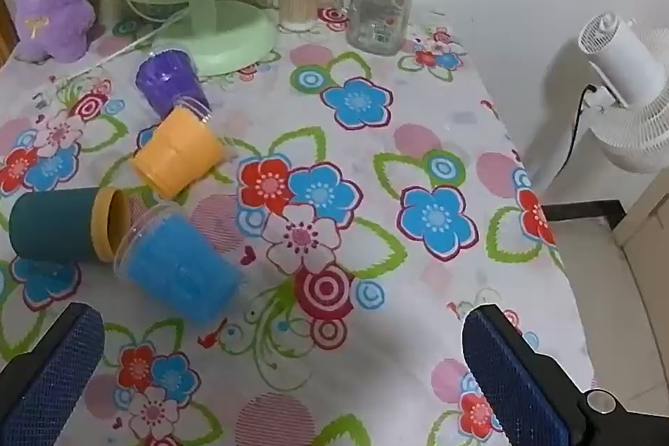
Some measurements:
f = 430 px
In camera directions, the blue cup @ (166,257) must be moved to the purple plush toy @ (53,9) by 24.1 cm to the left, 30.3 cm up and 21.1 cm forward.
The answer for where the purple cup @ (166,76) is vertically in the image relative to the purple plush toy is down.
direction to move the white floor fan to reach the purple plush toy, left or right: left
